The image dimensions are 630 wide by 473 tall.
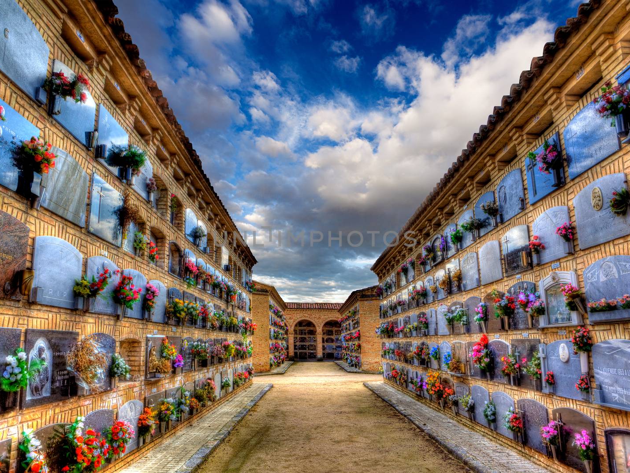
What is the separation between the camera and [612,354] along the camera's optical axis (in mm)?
6346

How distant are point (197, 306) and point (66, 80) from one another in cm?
834

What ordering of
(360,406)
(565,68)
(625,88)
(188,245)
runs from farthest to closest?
(360,406) → (188,245) → (565,68) → (625,88)

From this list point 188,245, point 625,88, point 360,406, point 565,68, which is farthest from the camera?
point 360,406

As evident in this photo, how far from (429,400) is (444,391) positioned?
8.97ft

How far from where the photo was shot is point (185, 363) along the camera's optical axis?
1263 cm

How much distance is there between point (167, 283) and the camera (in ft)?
37.3

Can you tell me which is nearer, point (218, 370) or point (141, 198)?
point (141, 198)

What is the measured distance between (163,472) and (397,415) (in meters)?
8.84

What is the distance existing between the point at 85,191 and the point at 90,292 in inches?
64.8

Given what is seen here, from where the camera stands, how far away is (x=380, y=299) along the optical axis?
29.1 metres

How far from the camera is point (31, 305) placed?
569cm

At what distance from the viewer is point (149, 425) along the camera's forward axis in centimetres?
900

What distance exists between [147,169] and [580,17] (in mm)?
8763

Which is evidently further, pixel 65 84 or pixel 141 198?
pixel 141 198

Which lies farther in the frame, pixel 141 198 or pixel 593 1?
pixel 141 198

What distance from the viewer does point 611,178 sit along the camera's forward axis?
6.38m

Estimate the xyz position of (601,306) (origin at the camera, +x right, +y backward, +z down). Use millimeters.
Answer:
(4122, -6459, 1014)

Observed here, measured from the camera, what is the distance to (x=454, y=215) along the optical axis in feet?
44.8

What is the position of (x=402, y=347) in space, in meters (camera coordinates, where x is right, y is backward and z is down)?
(4.00, -20.53, 5.11)

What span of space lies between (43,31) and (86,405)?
5505 mm

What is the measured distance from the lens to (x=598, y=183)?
6682 mm

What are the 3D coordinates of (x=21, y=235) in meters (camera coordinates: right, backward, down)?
(-3.60, -5.48, -0.01)
